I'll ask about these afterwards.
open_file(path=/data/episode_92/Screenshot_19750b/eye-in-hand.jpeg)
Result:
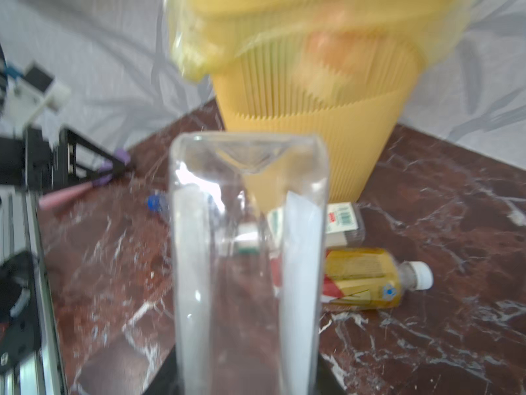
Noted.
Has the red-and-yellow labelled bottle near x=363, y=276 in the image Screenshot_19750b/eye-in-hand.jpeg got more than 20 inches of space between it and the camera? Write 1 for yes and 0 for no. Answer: 0
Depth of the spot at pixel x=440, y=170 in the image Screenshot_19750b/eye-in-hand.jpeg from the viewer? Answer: 16.6 inches
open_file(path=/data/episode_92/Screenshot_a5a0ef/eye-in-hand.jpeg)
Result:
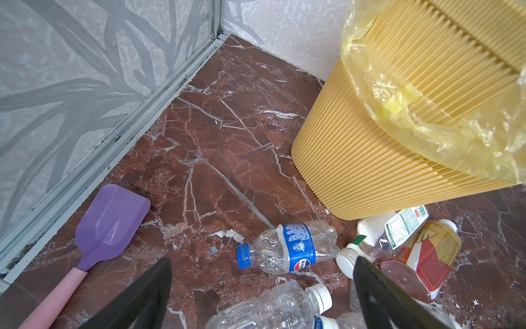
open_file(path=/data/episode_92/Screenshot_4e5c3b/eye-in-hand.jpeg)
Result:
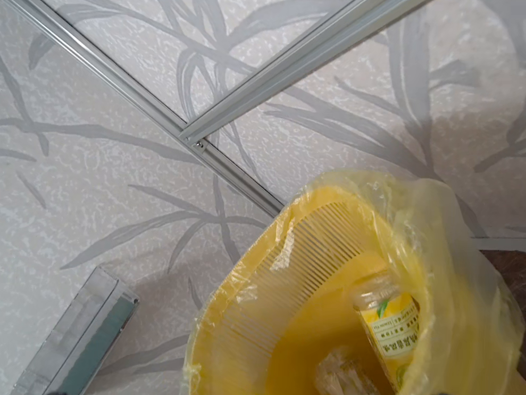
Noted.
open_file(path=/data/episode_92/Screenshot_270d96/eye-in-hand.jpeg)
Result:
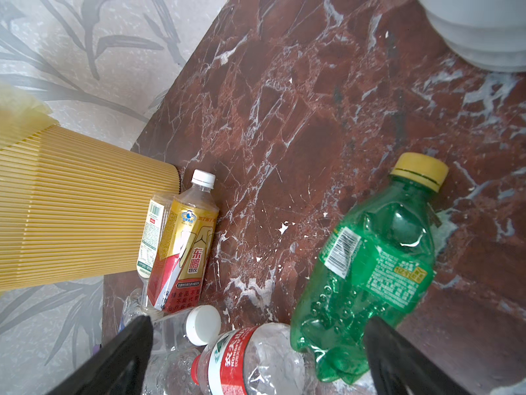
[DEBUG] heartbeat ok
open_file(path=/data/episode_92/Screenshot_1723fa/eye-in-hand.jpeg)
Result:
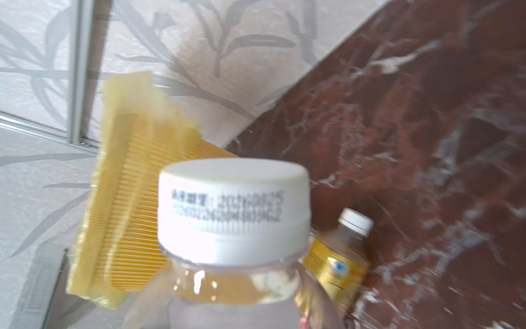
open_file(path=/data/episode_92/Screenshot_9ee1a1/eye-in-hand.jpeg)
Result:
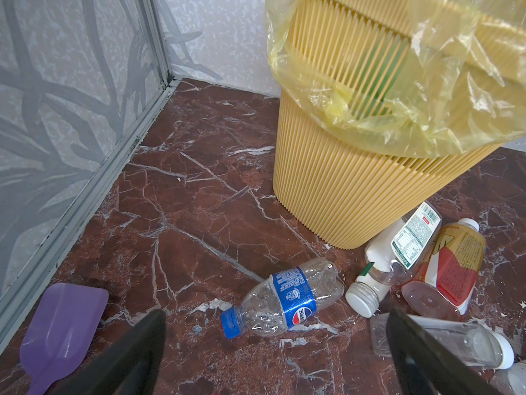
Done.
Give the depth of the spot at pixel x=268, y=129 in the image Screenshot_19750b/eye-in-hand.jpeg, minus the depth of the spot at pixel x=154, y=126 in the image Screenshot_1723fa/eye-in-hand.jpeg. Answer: -2.1 inches
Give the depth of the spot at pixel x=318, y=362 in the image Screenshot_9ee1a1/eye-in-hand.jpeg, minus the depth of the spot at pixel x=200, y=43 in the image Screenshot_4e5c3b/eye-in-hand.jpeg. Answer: -9.7 inches
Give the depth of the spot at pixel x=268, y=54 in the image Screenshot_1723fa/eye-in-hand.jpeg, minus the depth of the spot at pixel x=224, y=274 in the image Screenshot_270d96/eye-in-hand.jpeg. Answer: 8.5 inches
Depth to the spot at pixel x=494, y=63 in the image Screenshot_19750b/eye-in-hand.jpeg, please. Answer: 15.3 inches
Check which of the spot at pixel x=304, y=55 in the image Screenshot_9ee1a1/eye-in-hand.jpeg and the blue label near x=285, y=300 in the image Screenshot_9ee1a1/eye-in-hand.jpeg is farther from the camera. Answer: The blue label near x=285, y=300 in the image Screenshot_9ee1a1/eye-in-hand.jpeg
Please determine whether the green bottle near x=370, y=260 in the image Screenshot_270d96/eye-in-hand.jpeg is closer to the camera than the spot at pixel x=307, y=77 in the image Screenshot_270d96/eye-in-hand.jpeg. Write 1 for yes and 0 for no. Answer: 1
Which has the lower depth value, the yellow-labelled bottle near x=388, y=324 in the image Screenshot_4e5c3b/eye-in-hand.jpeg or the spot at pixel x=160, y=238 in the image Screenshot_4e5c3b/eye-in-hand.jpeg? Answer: The yellow-labelled bottle near x=388, y=324 in the image Screenshot_4e5c3b/eye-in-hand.jpeg
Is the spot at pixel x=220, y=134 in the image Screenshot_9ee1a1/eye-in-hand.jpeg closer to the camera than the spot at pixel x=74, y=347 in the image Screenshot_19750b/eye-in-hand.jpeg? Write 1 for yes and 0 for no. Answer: 0
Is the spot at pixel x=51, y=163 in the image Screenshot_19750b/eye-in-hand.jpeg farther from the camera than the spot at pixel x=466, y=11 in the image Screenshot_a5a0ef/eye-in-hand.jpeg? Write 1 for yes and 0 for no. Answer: 1
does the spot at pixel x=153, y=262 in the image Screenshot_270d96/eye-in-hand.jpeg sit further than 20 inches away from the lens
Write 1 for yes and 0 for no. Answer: 0
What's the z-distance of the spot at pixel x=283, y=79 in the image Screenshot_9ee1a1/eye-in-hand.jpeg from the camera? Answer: 8.0 inches
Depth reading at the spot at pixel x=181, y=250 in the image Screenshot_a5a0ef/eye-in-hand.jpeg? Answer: 10.7 inches
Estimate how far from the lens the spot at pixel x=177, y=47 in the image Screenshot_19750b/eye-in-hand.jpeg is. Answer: 7.8 inches
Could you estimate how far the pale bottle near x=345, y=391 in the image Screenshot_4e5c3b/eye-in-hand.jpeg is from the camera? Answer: 15.6 inches
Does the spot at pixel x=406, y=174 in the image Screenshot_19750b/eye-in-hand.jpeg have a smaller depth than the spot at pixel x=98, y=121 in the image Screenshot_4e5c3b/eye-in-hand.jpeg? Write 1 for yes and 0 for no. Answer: 1
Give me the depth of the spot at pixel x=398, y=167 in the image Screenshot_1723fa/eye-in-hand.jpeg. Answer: 12.9 inches
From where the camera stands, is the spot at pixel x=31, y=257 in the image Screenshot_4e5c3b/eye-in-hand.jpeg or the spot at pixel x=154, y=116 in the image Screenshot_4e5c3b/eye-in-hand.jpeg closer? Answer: The spot at pixel x=31, y=257 in the image Screenshot_4e5c3b/eye-in-hand.jpeg
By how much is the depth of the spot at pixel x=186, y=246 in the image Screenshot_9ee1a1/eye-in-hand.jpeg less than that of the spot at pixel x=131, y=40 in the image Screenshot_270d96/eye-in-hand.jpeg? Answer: 3.8 inches
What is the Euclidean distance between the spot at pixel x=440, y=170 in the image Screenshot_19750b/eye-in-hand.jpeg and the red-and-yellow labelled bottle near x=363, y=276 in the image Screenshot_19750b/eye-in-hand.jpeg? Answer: 11.2 inches
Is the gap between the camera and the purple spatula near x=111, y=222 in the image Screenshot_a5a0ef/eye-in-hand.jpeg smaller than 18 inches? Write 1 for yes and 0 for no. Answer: 1
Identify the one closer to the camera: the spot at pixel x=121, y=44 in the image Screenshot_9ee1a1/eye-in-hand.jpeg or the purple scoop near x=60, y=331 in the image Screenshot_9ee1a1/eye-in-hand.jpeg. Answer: The purple scoop near x=60, y=331 in the image Screenshot_9ee1a1/eye-in-hand.jpeg
